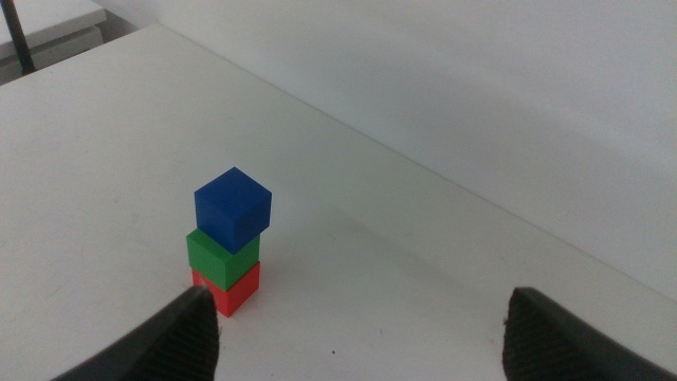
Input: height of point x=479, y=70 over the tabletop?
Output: 183 mm.
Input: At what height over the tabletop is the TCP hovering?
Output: 367 mm.
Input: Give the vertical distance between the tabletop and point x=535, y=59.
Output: 223 mm.
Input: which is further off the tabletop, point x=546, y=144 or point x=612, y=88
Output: Point x=612, y=88.
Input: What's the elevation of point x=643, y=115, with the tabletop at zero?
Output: 216 mm.
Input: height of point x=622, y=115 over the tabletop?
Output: 205 mm.
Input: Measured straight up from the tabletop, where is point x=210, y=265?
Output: 73 mm.
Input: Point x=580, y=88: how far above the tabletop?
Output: 214 mm.
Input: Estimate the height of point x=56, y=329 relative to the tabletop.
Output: 0 mm.
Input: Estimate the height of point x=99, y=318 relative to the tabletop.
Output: 0 mm.
